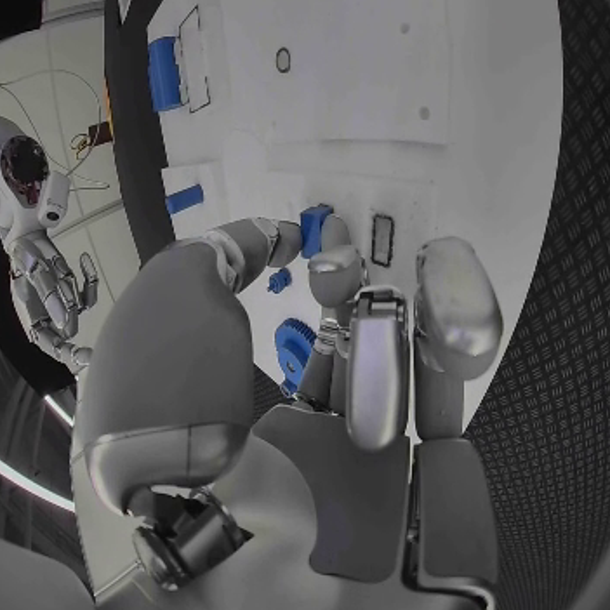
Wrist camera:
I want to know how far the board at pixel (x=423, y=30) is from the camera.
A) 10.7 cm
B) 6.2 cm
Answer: B
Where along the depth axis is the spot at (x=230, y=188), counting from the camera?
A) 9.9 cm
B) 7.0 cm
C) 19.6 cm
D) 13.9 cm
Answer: C
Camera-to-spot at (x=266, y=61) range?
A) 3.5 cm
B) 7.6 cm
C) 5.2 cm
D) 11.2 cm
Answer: D
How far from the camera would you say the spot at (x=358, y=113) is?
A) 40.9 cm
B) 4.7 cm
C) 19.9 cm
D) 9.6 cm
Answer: D
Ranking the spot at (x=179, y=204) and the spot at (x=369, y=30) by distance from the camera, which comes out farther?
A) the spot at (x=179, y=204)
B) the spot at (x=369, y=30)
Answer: A
